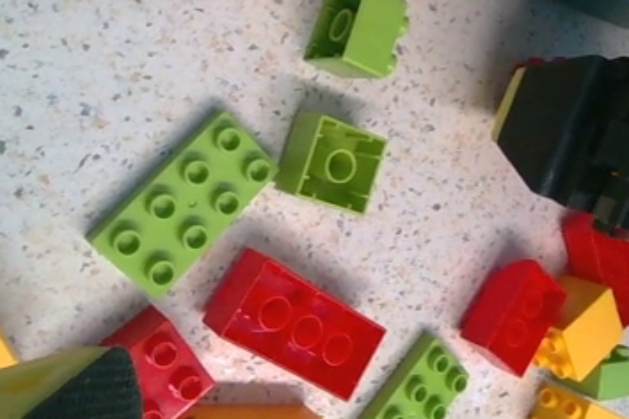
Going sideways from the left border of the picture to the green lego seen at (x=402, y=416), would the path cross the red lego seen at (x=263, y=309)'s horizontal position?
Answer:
yes
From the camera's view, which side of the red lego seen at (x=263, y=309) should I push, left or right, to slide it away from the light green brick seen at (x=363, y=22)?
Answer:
right
